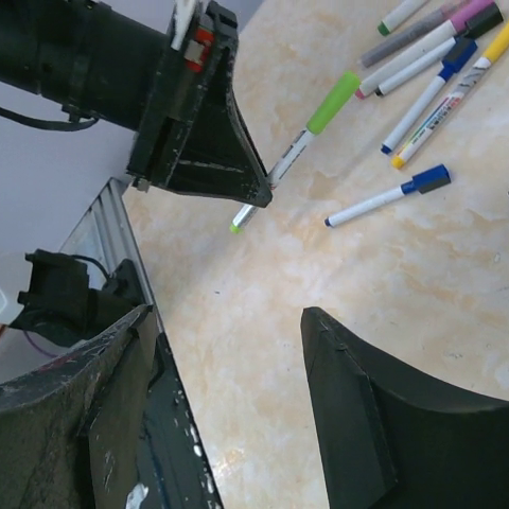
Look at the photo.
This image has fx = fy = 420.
fingertips—the blue-capped pen near (389,196) distance?
(A) 0.228 m
(B) 0.130 m
(C) 0.697 m
(D) 0.399 m
A
How far left/right must the TCP travel to sit in line with the green cap near (333,101)?
(A) 0.060 m to the left
(B) 0.060 m to the right
B
After going 0.3 m forward, am I still short of the green cap near (333,101)?
(A) No
(B) Yes
A
